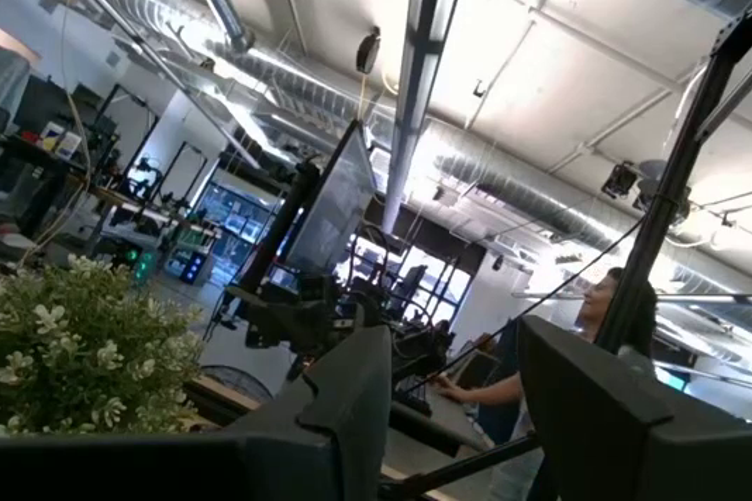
the leafy plant forward distance from tips along the gripper's axis:
16.2 cm
sideways alignment to the leafy plant:
Left 23.1 cm
